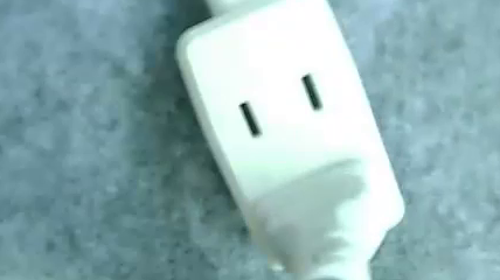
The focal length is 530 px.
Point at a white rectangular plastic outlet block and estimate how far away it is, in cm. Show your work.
Pixel: (273, 84)
Endpoints: (215, 155), (365, 95)
Size in the image = sqrt((365 - 215)**2 + (155 - 95)**2) = 162 px
True size ~ 3.3 cm
Distance = focal length * true size / size in the image = 530 * 3.3 / 162 = 10.8 cm
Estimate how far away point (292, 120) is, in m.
0.11
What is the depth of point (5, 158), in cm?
10.9
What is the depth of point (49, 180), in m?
0.11
